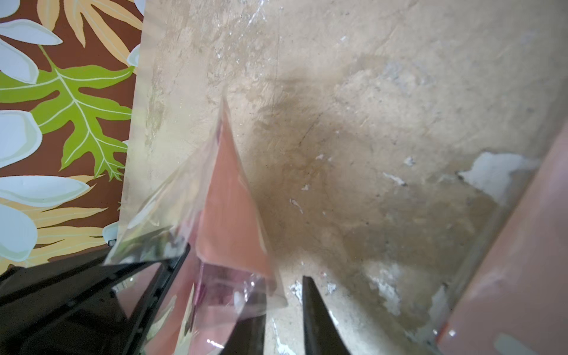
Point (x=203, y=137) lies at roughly 21.1 centimetres from the camera.
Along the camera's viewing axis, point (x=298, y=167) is 12.9 centimetres out.
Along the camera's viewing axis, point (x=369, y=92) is 10.2 centimetres out.
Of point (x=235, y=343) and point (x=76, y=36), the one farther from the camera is point (x=76, y=36).
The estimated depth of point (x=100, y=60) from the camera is 39.9 centimetres.
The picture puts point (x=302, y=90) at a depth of 13.0 centimetres.
